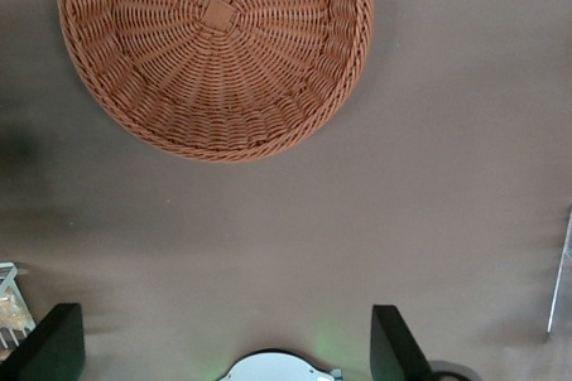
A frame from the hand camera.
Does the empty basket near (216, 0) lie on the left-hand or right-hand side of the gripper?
left
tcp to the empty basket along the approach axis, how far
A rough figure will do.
35 cm
